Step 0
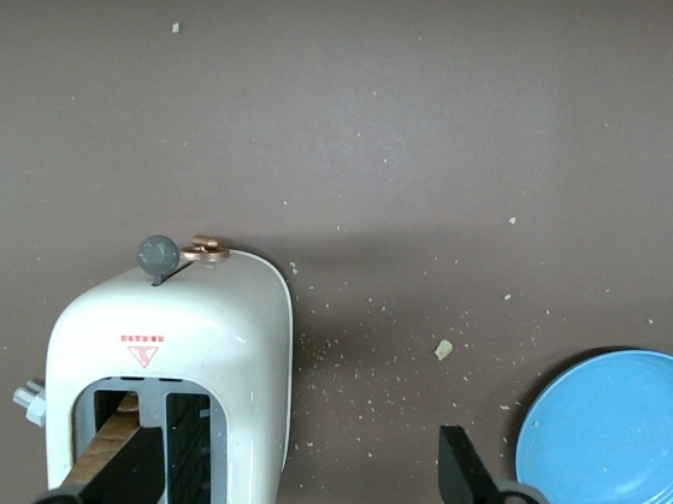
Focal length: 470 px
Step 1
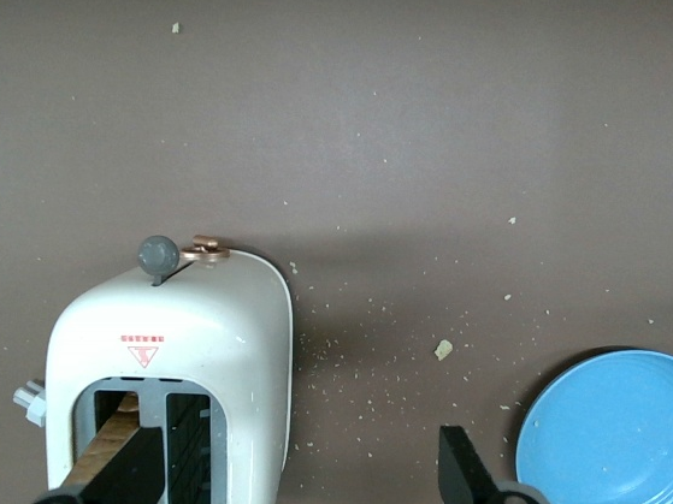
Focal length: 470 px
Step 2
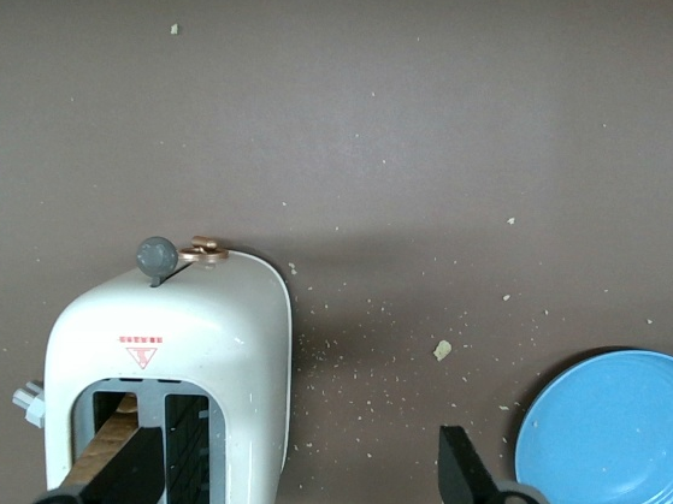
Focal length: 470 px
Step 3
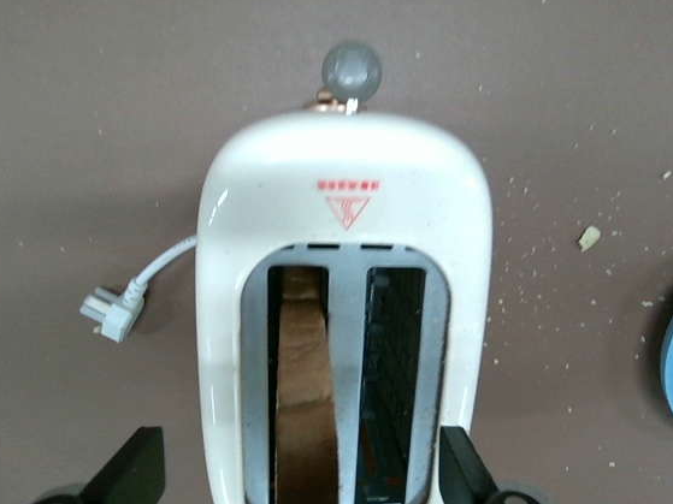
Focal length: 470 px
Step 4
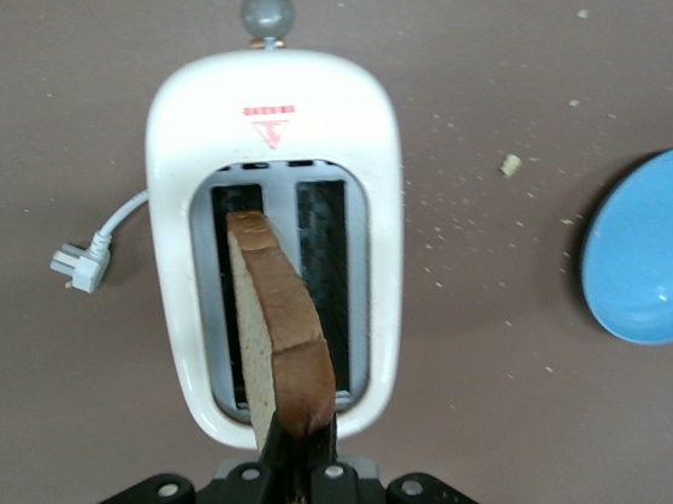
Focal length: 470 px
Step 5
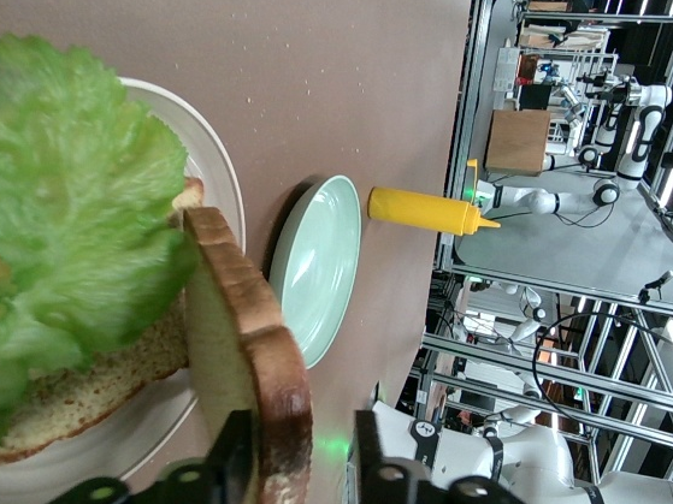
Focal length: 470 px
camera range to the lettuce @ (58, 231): 173 millimeters
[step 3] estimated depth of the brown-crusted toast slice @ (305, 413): 147 millimeters
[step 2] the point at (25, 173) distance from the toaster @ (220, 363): 282 millimeters
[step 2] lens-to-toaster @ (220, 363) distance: 259 millimeters
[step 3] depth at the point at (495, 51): 329 millimeters
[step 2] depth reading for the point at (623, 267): 423 millimeters
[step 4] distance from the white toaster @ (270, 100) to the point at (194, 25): 178 millimeters
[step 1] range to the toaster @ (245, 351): 263 millimeters
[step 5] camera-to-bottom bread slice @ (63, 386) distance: 206 millimeters
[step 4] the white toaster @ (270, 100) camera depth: 213 millimeters
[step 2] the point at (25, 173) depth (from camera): 401 millimeters
